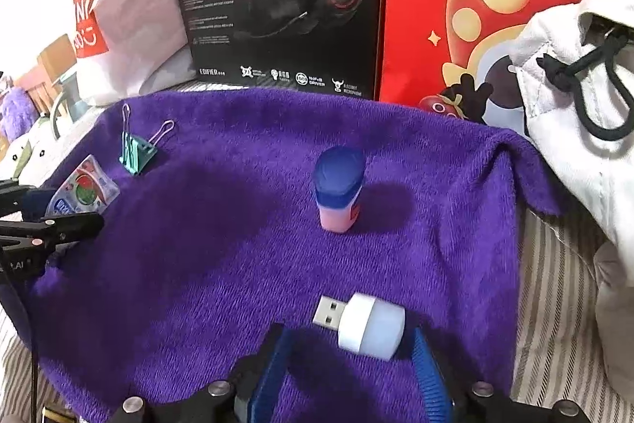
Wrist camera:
The blue cap at pixel [337, 195], when compared with the towel at pixel [227, 264] in the photo, sits on the right.
Compared with the white USB night light, the towel at pixel [227, 264] sits to the left in the photo.
The way the white USB night light must go, vertically in the frame, to land at the blue cap at pixel [337, 195] is up.
Vertical direction in the photo, the towel at pixel [227, 264] to the blue cap at pixel [337, 195]: up.
